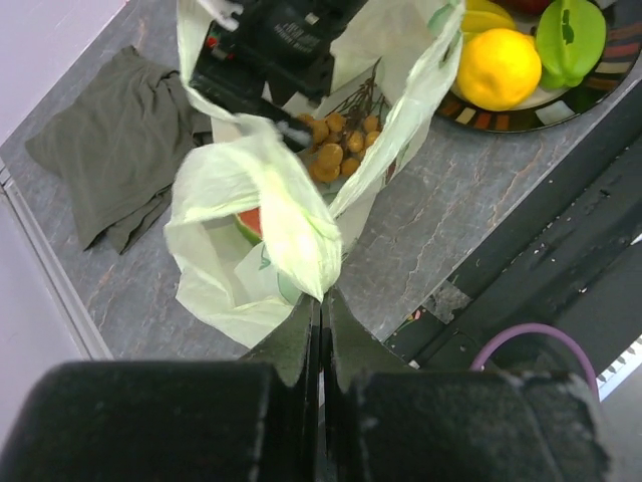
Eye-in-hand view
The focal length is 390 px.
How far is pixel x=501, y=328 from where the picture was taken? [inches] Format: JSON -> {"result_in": 14.3}
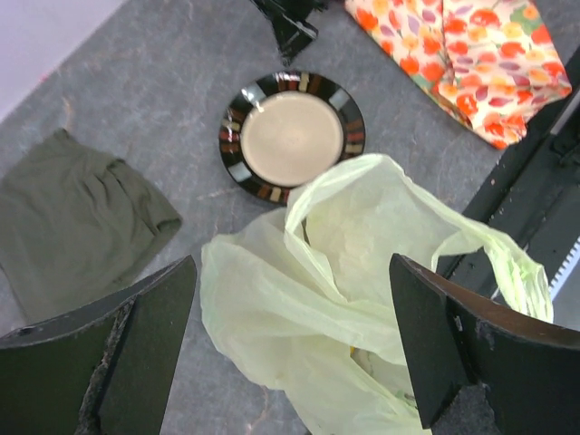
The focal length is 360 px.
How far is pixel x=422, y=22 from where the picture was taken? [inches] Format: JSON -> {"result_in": 23.5}
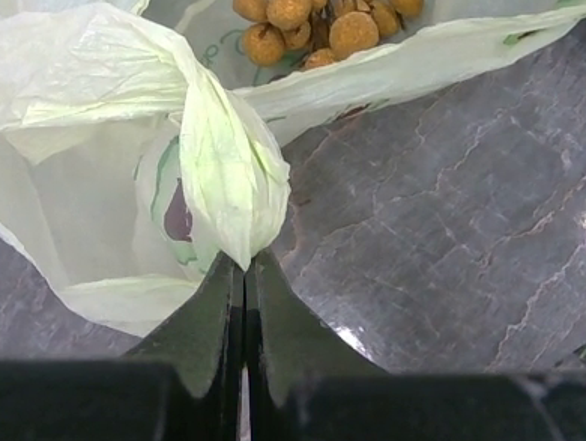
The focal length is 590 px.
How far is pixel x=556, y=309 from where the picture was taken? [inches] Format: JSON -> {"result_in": 13.3}
